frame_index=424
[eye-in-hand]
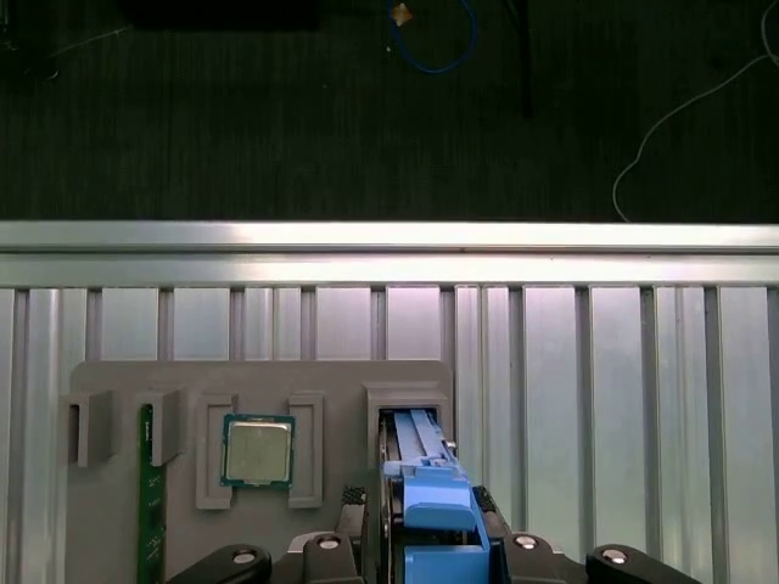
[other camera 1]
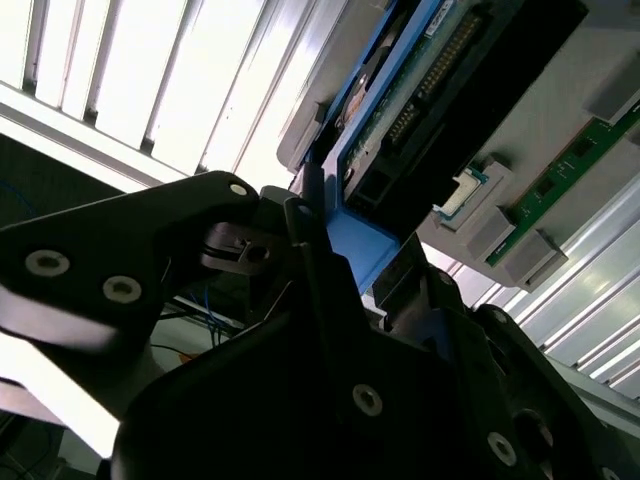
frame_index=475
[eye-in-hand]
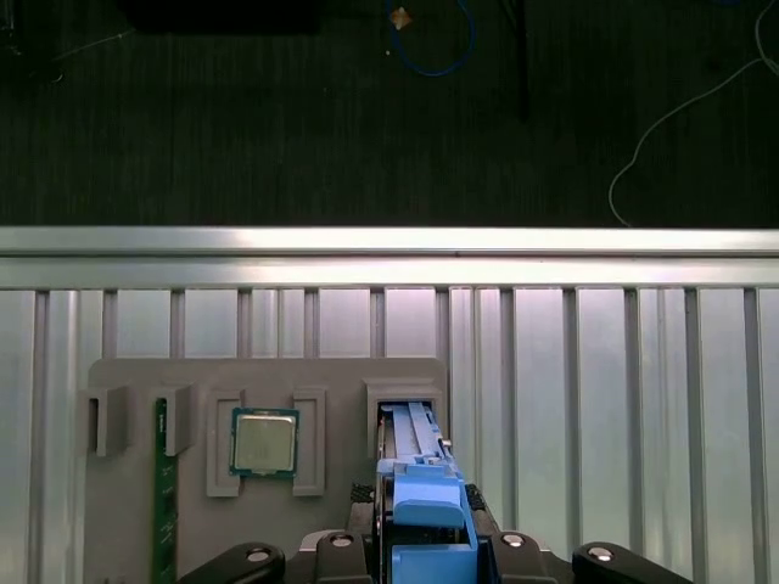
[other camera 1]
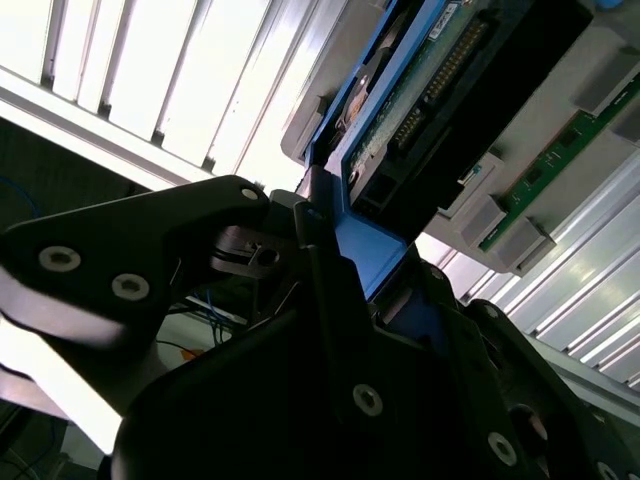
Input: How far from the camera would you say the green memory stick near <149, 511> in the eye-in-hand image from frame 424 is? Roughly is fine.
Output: 9 inches.
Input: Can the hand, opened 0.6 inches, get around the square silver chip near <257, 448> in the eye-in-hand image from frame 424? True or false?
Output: False.
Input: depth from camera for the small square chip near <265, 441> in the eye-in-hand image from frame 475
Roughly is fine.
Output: 10 inches.
